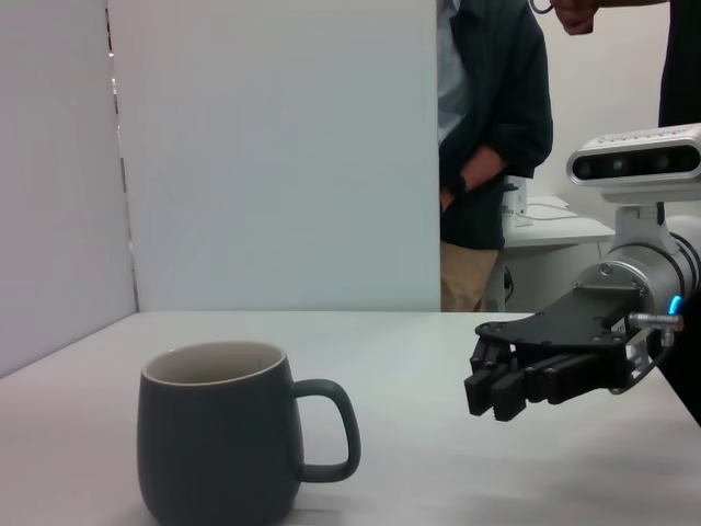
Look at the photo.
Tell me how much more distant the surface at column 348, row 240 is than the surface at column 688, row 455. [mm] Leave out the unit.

367

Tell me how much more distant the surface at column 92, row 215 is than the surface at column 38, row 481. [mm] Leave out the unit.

330

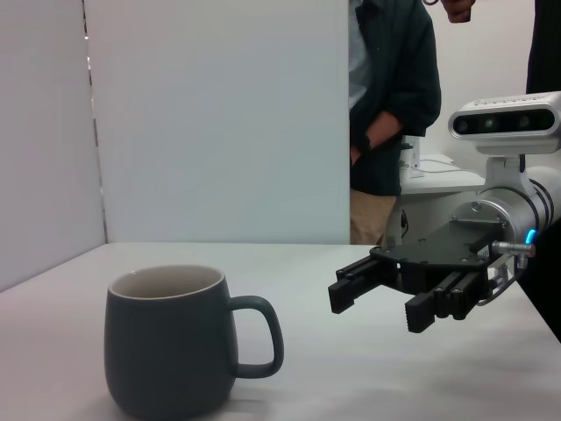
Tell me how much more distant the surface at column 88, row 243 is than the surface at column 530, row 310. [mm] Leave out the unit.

269

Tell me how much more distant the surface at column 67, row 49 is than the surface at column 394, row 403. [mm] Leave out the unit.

373

